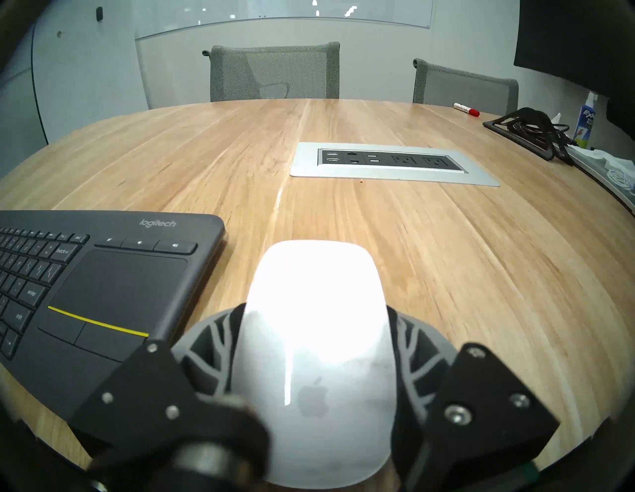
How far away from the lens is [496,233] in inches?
7.31

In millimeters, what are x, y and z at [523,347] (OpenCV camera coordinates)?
(111, 57, 107)

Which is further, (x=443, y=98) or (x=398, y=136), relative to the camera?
(x=443, y=98)

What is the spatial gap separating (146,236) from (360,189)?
0.187 meters

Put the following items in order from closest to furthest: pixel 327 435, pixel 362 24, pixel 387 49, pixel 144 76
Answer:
pixel 327 435
pixel 362 24
pixel 387 49
pixel 144 76

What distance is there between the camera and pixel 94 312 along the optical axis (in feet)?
0.338

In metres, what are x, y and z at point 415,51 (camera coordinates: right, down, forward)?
(0.914, -1.699, 1.908)

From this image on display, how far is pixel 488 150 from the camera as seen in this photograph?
1.211 feet

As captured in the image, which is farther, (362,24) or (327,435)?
(362,24)

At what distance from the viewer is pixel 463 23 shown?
168.6 cm

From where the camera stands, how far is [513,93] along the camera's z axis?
0.764 m

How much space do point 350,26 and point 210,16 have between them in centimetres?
125.3

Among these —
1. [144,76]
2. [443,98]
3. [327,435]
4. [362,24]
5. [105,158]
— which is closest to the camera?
[327,435]

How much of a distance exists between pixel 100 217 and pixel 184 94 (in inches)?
108.82

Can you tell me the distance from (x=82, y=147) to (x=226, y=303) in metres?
0.559

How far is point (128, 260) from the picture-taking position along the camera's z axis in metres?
0.130

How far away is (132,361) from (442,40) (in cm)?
281.9

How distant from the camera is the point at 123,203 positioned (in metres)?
0.217

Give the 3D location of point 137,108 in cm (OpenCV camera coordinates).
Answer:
(-170.5, -127.6, 202.7)

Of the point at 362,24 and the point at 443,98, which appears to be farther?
the point at 362,24

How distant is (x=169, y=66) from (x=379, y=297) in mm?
2975

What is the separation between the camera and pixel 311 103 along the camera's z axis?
2.138 feet

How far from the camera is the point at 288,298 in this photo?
0.105 meters
